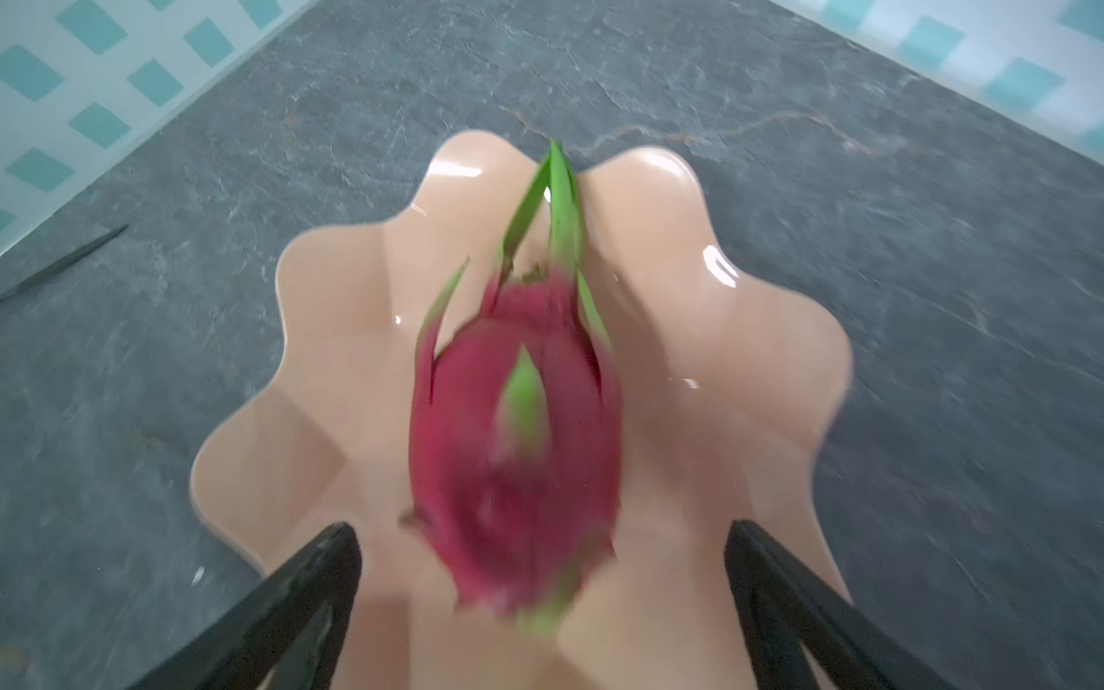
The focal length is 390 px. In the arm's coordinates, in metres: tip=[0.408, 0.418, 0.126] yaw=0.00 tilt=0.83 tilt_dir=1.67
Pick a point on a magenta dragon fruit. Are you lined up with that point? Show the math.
Magenta dragon fruit: at (513, 467)
Spot straight below the gripper: (548, 536)
Offset right in the image ~ -0.011 m
Offset up in the image ~ 0.019 m
Image right, in the arm's axes = (cos(yaw), sin(yaw)) = (cos(0.00), sin(0.00)) = (1.000, 0.000)
Image up, in the arm's axes = (-sin(yaw), cos(yaw)) = (0.000, 1.000)
Move = offset right * image right + offset up * image up = -0.011 * (1.000, 0.000) + 0.019 * (0.000, 1.000) = (-0.011, 0.019) m
New position = tip + move = (0.408, 0.418) + (-0.011, 0.019) = (0.397, 0.437) m
Length of the move = sqrt((-0.011)**2 + 0.019**2) = 0.022 m
Lined up (within 0.02 m)? 0.022 >= 0.02, so no
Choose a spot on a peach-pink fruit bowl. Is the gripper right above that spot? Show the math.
Peach-pink fruit bowl: at (717, 334)
Spot straight below the gripper: (548, 536)
Offset right in the image ~ 0.075 m
Offset up in the image ~ 0.075 m
Image right, in the arm's axes = (cos(yaw), sin(yaw)) = (cos(0.00), sin(0.00)) = (1.000, 0.000)
Image up, in the arm's axes = (-sin(yaw), cos(yaw)) = (0.000, 1.000)
Move = offset right * image right + offset up * image up = 0.075 * (1.000, 0.000) + 0.075 * (0.000, 1.000) = (0.075, 0.075) m
New position = tip + move = (0.408, 0.418) + (0.075, 0.075) = (0.483, 0.493) m
Length of the move = sqrt(0.075**2 + 0.075**2) = 0.106 m
Lined up (within 0.02 m)? 0.106 >= 0.02, so no
